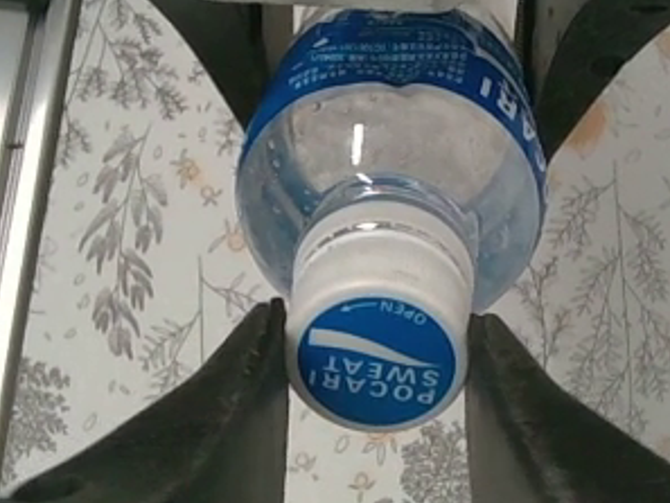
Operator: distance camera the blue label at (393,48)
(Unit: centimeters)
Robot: 17.2 centimeters
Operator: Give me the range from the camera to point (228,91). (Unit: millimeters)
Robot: 218 millimeters
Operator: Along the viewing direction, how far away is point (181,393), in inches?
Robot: 4.2 inches
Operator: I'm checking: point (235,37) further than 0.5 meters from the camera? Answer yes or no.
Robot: No
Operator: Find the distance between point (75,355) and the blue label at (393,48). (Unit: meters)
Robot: 0.279 meters
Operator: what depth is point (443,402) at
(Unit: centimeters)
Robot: 13.8 centimeters
